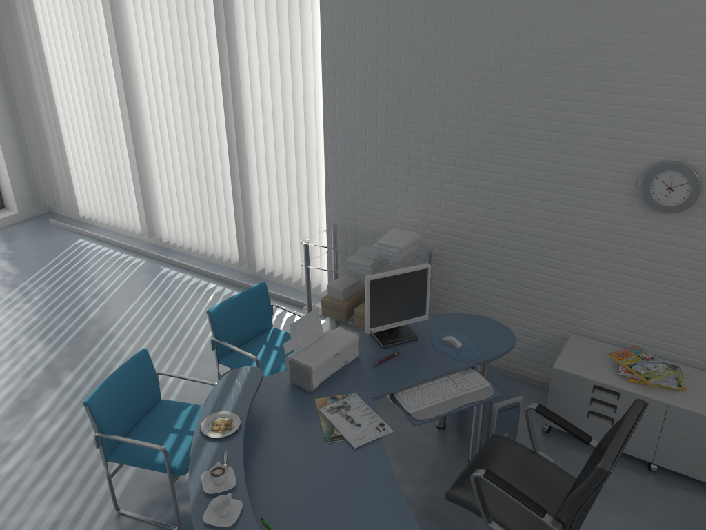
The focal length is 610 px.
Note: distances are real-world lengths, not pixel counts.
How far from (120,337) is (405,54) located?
9.78 feet

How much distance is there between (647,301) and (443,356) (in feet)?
4.40

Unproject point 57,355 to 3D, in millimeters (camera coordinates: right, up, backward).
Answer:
(-2188, -671, -4528)

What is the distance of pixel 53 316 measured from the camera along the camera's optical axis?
199 inches

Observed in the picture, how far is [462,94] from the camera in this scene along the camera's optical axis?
371 centimetres

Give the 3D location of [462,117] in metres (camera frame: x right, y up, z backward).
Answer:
(0.67, 0.91, -3.77)

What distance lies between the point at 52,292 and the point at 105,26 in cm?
238

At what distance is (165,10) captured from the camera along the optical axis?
4891 mm

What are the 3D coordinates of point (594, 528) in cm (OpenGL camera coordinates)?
(123, -134, -310)

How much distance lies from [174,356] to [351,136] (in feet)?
6.74

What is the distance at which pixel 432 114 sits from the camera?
3.87 metres

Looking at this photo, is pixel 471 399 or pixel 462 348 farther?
pixel 462 348

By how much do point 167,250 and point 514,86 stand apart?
398 centimetres

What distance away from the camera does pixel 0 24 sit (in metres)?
6.13

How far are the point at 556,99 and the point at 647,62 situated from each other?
484mm

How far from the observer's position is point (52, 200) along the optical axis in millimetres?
6821

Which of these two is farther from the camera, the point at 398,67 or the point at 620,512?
the point at 398,67

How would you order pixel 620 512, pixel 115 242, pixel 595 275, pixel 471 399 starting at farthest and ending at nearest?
pixel 115 242, pixel 595 275, pixel 620 512, pixel 471 399

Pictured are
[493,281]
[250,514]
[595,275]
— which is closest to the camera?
[250,514]

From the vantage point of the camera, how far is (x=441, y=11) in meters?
3.59

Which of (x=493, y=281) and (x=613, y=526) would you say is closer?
(x=613, y=526)

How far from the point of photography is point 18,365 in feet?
14.5

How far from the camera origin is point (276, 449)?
256 cm
